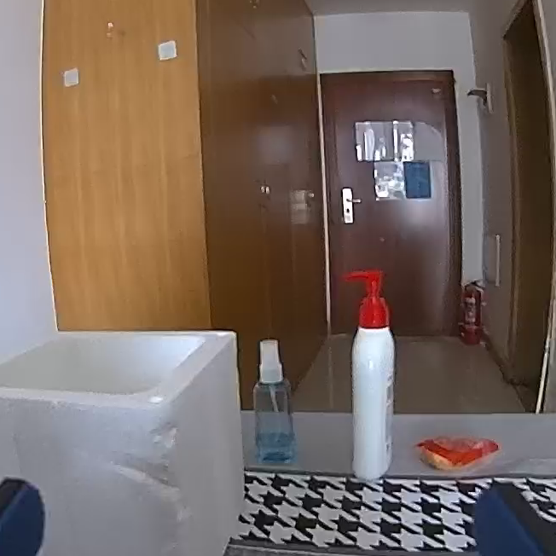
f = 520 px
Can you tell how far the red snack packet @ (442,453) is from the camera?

0.490 meters from the camera.

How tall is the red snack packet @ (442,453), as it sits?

I'd say 0.024 meters.

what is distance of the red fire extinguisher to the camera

It's 3.592 meters away.

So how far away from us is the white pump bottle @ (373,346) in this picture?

Depth: 0.466 meters.

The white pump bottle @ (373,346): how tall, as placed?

It stands 0.187 meters high.

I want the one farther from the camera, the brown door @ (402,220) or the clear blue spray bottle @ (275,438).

The brown door is further.

